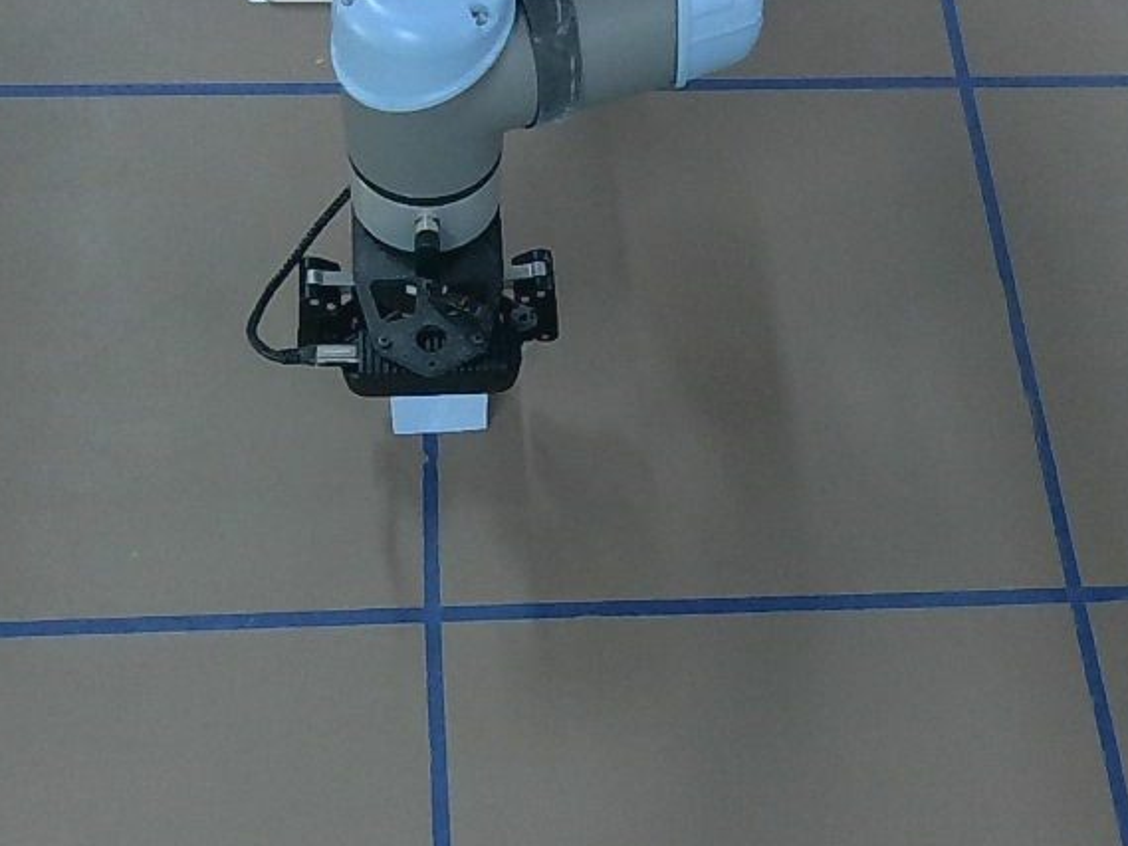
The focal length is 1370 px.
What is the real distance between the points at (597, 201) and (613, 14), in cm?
36.8
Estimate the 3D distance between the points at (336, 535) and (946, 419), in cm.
40.8
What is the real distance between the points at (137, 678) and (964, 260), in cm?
61.9
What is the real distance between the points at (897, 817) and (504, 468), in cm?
31.6
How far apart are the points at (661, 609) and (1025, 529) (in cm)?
24.4
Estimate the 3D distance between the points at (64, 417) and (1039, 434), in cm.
63.6
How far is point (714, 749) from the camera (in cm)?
80.9
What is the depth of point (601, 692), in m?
0.82
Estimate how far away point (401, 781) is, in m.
0.79
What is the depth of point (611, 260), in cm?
94.6
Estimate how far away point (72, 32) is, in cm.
100.6
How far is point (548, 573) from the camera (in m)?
0.85
